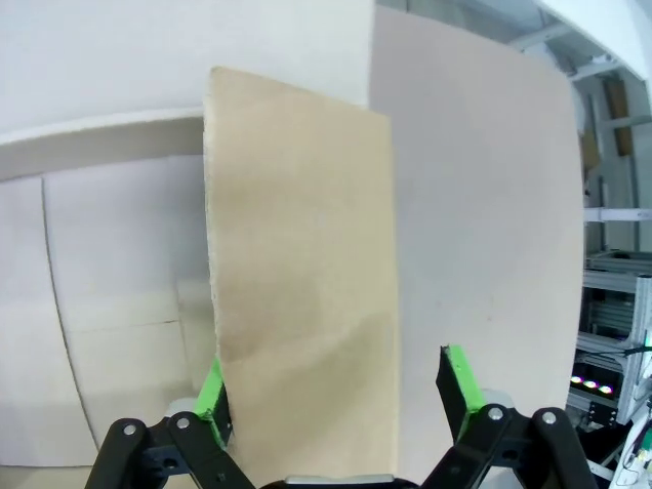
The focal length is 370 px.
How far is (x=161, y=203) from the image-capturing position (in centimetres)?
25.4

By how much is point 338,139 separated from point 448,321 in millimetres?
255

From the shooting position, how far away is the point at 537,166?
407 millimetres

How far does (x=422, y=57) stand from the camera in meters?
0.335

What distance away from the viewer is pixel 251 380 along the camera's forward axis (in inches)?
5.55

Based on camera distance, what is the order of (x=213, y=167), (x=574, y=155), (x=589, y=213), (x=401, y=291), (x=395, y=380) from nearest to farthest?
(x=213, y=167) → (x=395, y=380) → (x=401, y=291) → (x=574, y=155) → (x=589, y=213)

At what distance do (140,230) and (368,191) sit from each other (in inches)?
6.66

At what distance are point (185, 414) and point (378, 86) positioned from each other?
1.011 ft

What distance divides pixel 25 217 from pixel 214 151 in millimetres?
200

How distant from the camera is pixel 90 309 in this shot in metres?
0.236

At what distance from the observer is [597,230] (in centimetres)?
176.6

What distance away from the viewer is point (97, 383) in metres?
0.238

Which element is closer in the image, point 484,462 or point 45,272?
point 484,462

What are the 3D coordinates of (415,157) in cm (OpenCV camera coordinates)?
(8.4, -8.2, 33.5)

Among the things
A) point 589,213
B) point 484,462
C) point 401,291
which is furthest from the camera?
point 589,213

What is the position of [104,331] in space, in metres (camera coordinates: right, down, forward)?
(-0.168, 0.065, 0.241)

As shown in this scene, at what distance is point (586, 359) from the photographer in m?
1.497

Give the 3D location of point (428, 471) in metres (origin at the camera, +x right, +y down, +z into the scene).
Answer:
(0.121, 0.266, 0.369)

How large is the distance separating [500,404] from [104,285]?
0.262m

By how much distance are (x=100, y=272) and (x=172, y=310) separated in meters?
0.062

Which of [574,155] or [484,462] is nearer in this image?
[484,462]

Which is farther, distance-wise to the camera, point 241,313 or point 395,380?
point 395,380

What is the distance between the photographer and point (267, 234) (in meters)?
0.149
